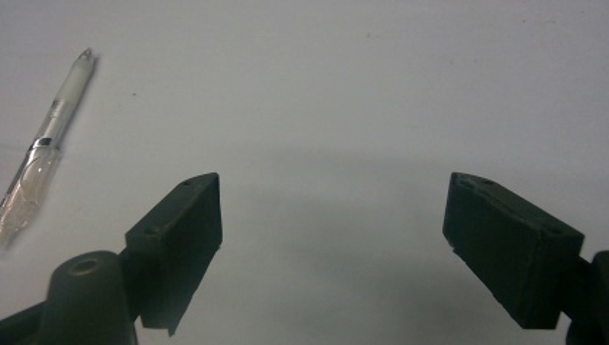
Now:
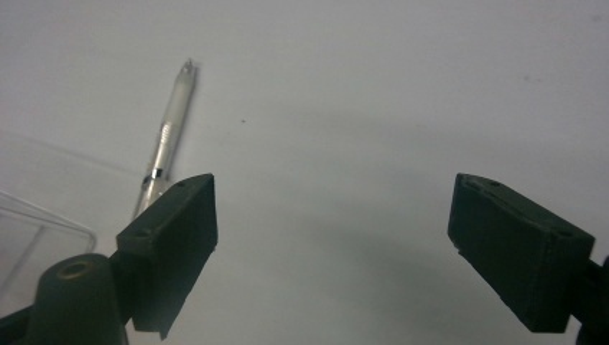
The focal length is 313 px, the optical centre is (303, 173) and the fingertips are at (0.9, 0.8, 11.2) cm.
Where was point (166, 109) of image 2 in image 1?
[60, 89]
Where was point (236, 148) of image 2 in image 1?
[125, 117]
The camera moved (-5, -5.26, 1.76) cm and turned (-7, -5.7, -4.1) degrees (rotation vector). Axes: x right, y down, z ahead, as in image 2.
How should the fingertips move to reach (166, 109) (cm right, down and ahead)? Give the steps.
Match in image 1: (60, 89)
Lens distortion: small
With the camera's turn undone = (60, 89) rotated by (7, 5.7, 4.1) degrees = (105, 38)
Shift in y = 38 - 109 = -71 px
Pixels from centre = 38 - 173 = -135 px
Depth = (focal length * move down - pixels from centre * move ahead) / shift = (313 * (-5.26) - (-135) * 1.76) / (-71) = (-1646.38 - (-237.6)) / (-71) = -1408.78 / (-71) = 19.8 cm
Right of the camera = (x - centre x) * depth / focal length = (166 - 303) * 19.8 / 313 = -8.7 cm
Down from the camera = (y - centre y) * depth / focal length = (109 - 173) * 19.8 / 313 = -4.0 cm
Offset = (right, down, depth) - fingertips = (-8.7, -4.0, 19.8) - (0.9, 0.8, 11.2) = (-9.6, -4.8, 8.6) cm
Between the fingers? no
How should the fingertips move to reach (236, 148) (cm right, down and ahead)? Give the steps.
Match in image 1: (125, 117)
Lens distortion: small
With the camera's turn undone = (125, 117) rotated by (7, 5.7, 4.1) degrees = (165, 69)
Shift in y = 69 - 148 = -79 px
Pixels from centre = 69 - 173 = -104 px
Depth = (focal length * move down - pixels from centre * move ahead) / shift = (313 * (-5.26) - (-104) * 1.76) / (-79) = (-1646.38 - (-183.04)) / (-79) = -1463.34 / (-79) = 18.5 cm
Right of the camera = (x - centre x) * depth / focal length = (236 - 303) * 18.5 / 313 = -4.0 cm
Down from the camera = (y - centre y) * depth / focal length = (148 - 173) * 18.5 / 313 = -1.5 cm
Offset = (right, down, depth) - fingertips = (-4.0, -1.5, 18.5) - (0.9, 0.8, 11.2) = (-4.9, -2.3, 7.3) cm
Between the fingers? no
